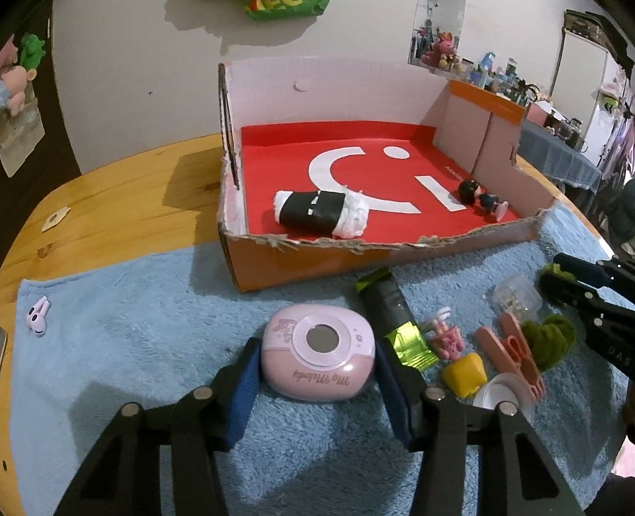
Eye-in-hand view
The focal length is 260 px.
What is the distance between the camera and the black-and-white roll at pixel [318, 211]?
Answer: 6.2 in
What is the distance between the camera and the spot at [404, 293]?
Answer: 5.9 in
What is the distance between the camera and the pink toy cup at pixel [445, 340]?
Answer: 4.5 in
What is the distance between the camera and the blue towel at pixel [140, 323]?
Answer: 4.9 in
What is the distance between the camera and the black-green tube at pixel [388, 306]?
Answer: 5.1 in
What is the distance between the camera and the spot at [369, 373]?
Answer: 3.9 in
